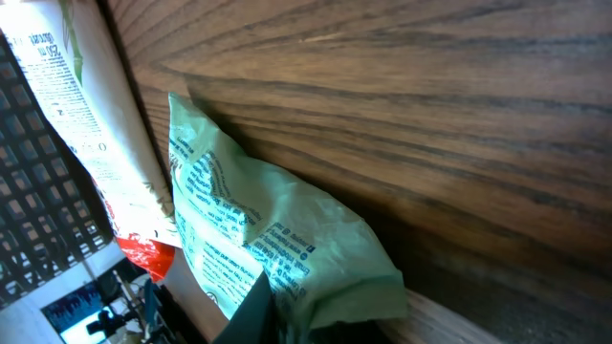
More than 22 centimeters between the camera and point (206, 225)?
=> No.
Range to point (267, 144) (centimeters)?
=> 11
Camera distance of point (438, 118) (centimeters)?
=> 6
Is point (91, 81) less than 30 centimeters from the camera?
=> Yes.
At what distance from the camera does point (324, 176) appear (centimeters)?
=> 10
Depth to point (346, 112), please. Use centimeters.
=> 8
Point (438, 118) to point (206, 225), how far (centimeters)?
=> 8
